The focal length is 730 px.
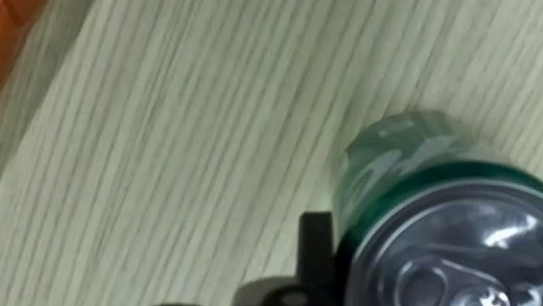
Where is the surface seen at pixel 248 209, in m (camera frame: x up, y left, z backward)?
(-0.019, 0.008, -0.249)

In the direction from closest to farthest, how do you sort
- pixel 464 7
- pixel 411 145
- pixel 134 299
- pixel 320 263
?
pixel 320 263
pixel 411 145
pixel 464 7
pixel 134 299

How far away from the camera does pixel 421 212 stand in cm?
14.4

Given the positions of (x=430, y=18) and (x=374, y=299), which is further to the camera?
(x=430, y=18)

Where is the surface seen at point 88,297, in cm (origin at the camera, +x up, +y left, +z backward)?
(-5.0, 6.3, -25.6)

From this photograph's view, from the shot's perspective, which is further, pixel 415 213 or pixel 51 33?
pixel 51 33

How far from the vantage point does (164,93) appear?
24.4 cm

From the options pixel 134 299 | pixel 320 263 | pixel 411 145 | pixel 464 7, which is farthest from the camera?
pixel 134 299

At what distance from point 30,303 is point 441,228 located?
16.7cm

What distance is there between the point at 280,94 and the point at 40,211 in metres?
0.090

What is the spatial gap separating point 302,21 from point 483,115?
6.8 cm

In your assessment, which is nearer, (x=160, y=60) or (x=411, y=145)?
(x=411, y=145)

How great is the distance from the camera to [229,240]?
0.251m

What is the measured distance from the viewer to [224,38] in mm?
240

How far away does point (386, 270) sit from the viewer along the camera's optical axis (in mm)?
145

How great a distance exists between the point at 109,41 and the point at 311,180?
80 millimetres

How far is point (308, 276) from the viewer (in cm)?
13.5

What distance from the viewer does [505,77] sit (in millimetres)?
238

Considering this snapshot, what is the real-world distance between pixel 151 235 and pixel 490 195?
14.0 centimetres

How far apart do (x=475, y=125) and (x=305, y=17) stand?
0.068 metres

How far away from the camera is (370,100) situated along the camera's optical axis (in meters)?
0.241

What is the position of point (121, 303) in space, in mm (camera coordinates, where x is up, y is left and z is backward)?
(-53, 52, -256)

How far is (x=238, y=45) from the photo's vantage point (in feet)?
0.788
